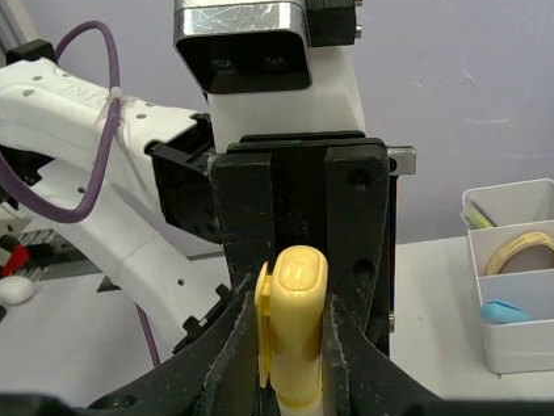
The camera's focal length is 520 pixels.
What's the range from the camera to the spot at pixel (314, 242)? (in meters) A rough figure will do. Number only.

0.20

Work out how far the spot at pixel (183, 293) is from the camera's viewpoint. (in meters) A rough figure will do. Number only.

0.46

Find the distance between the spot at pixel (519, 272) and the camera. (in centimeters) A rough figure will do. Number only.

51

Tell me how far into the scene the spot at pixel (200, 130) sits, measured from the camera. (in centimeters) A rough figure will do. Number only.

35

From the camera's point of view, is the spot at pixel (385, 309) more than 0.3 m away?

No

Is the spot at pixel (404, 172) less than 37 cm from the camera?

Yes

